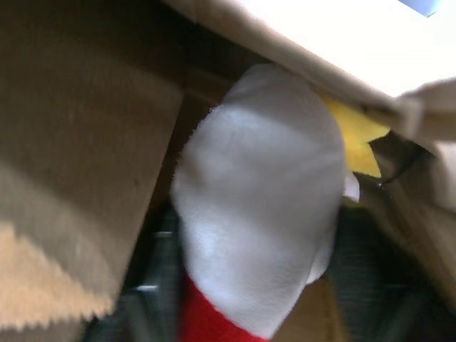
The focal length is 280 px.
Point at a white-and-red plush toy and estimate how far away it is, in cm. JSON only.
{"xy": [260, 206], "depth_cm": 6.9}
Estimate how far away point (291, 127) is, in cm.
7.6
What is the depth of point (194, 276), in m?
0.066
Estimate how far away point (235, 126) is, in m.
0.071
